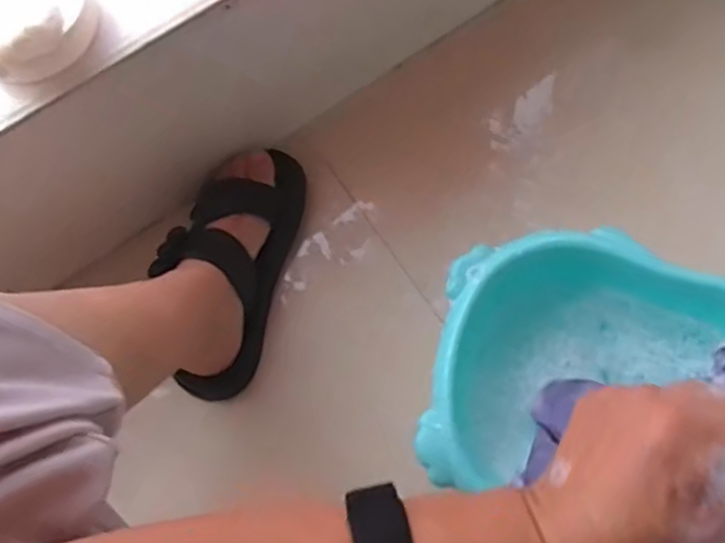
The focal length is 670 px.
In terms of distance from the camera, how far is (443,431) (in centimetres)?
53.8

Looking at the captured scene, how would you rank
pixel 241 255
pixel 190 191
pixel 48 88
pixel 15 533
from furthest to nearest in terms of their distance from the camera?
pixel 190 191 > pixel 241 255 > pixel 48 88 > pixel 15 533

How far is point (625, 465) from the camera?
267mm

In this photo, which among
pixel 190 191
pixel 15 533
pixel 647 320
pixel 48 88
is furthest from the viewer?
pixel 190 191

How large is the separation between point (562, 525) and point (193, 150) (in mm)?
562

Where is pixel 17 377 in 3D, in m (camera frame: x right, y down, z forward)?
(-0.150, 0.045, 0.324)

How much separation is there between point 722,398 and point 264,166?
0.502 meters

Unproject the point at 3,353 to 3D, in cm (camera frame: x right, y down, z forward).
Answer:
(-15.5, 3.5, 32.2)

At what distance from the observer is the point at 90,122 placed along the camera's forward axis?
598 millimetres

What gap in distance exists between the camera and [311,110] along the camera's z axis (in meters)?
0.807

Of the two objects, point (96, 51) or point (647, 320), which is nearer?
point (96, 51)

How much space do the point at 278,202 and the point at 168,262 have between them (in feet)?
0.400

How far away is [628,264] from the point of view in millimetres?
572

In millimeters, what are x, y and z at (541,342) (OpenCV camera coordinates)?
(165, 64, 603)

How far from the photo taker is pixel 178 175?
28.31 inches

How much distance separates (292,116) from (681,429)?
24.72 inches

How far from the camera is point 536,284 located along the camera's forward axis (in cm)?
58.8

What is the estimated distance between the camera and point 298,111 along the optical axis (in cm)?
79.8

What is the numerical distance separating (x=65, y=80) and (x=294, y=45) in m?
0.300

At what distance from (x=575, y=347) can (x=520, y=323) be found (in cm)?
5.6

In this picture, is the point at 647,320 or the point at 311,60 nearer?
the point at 647,320

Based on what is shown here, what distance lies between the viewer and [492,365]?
608 millimetres

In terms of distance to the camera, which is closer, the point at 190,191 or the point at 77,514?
the point at 77,514
